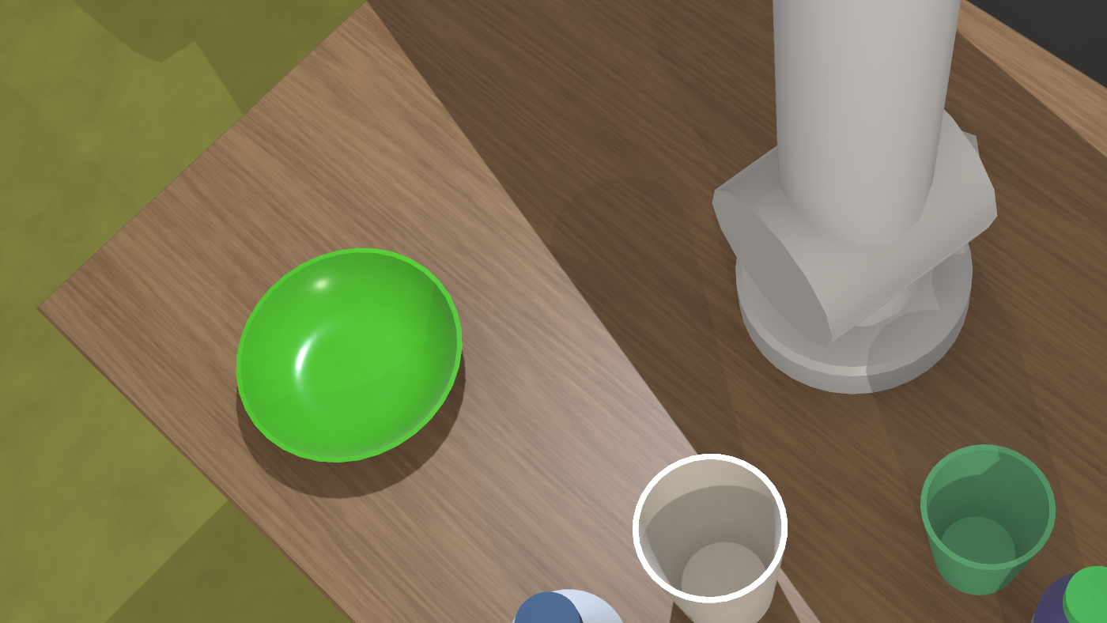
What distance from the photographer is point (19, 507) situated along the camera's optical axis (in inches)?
71.66

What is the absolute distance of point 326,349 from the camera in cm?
102.7

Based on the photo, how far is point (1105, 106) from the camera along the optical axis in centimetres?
101.3

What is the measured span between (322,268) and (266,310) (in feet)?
0.139

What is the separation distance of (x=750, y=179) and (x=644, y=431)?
18.2 centimetres

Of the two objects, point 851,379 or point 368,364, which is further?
point 368,364

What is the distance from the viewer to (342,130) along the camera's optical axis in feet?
3.599

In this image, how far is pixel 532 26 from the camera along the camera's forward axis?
1.107 metres

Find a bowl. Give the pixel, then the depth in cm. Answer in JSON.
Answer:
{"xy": [349, 355], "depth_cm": 102.2}

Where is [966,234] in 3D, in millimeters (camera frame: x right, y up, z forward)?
(217, 41, 877)

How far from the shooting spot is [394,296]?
1.026 meters

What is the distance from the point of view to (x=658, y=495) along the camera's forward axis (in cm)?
85.4

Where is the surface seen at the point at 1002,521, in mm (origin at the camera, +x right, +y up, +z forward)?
(244, -114, 908)

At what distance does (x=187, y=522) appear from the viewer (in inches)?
70.06

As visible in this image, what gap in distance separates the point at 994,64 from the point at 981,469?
0.295 meters

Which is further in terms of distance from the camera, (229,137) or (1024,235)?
(229,137)

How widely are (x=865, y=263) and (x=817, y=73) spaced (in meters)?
0.171

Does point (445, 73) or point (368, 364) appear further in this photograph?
point (445, 73)
